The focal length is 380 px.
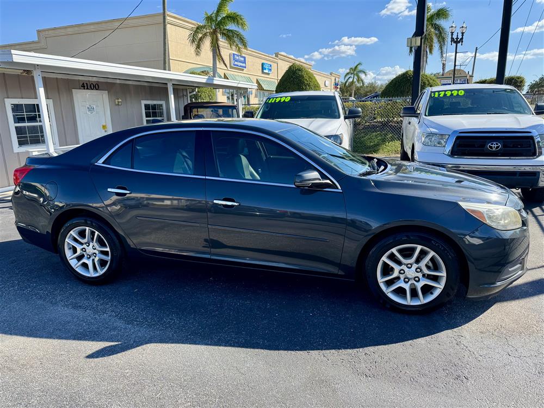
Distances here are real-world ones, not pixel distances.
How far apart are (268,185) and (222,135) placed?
2.33 ft

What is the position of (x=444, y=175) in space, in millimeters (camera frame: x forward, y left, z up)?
(3623, -1651, 274)

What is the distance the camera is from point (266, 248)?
335cm

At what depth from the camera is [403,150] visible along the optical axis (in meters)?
9.06

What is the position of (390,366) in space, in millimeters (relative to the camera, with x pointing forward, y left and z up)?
(2592, -812, -1118)

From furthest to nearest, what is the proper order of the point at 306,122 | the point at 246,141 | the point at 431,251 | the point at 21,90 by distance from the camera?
1. the point at 21,90
2. the point at 306,122
3. the point at 246,141
4. the point at 431,251

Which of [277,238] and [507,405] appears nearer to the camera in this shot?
[507,405]

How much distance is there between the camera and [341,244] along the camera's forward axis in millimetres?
3154

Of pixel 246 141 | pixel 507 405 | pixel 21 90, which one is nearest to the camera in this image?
pixel 507 405

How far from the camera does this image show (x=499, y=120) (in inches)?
232

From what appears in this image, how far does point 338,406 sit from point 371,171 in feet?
6.86

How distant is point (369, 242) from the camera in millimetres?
3148

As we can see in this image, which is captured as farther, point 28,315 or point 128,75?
point 128,75

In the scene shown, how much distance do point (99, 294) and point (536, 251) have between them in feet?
16.2

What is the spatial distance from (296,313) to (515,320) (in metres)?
1.80

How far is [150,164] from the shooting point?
12.2ft

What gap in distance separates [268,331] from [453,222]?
1.69 meters

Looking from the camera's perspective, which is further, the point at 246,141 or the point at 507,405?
the point at 246,141

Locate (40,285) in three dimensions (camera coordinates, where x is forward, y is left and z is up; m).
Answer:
(3.96, 2.43, -0.86)

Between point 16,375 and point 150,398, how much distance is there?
1.04m

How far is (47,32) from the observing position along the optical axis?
26.7 m

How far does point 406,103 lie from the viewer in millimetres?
14547

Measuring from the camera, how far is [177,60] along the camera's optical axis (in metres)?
24.3
